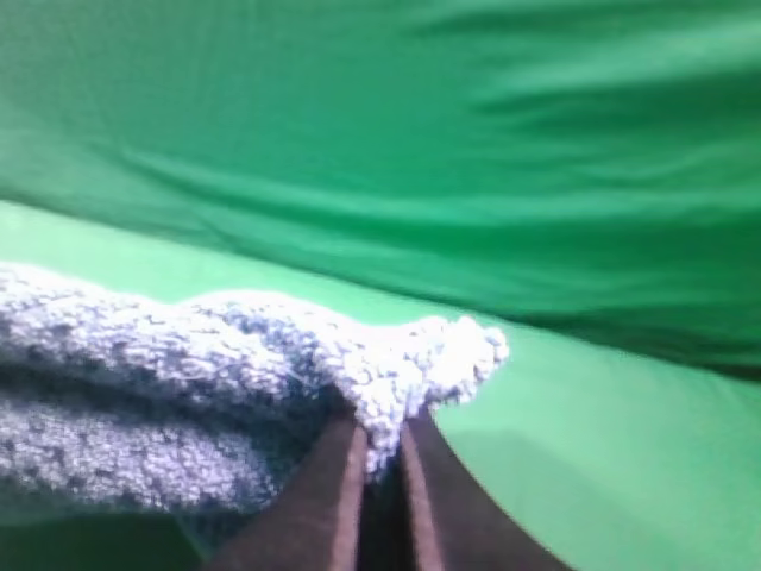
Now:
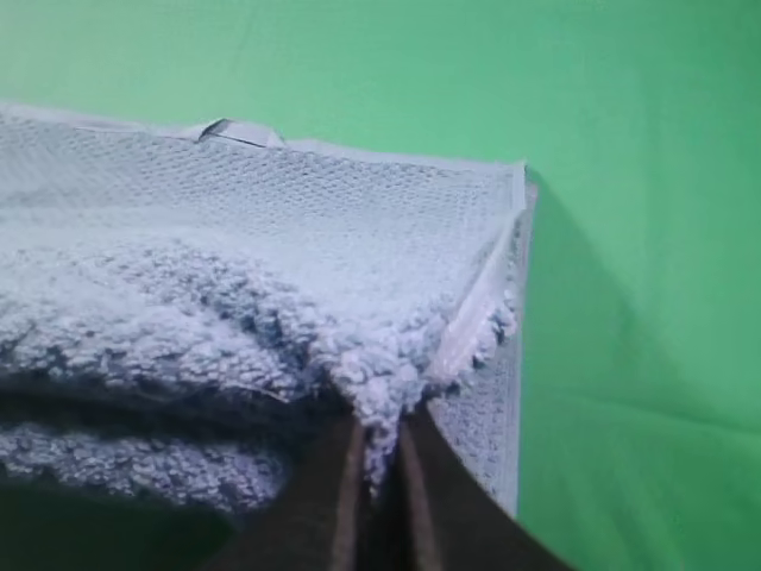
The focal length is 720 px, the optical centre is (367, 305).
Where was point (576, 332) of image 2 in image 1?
out of view
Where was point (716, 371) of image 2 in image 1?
out of view
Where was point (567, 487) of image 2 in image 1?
out of view
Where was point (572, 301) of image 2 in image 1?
out of view
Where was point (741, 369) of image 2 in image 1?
out of view
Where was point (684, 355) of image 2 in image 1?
out of view
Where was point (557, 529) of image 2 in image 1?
out of view
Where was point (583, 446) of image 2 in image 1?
out of view
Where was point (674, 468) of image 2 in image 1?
out of view
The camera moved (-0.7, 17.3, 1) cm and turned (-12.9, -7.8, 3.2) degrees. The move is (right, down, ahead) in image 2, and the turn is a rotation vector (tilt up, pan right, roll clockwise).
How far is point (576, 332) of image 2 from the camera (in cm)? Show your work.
Match in image 1: out of view, so can't triangulate
Depth ≈ 43.0 cm
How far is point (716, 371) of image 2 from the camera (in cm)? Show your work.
Match in image 1: out of view, so can't triangulate
Depth ≈ 41.6 cm
